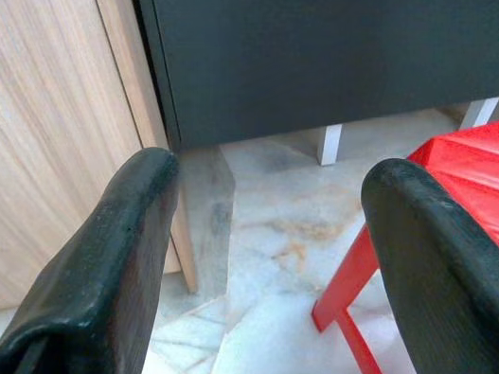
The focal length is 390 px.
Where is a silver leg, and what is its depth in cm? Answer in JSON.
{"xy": [481, 110], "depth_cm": 94.5}
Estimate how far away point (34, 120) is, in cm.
40.7
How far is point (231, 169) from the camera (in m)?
1.001
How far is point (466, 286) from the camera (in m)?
0.062
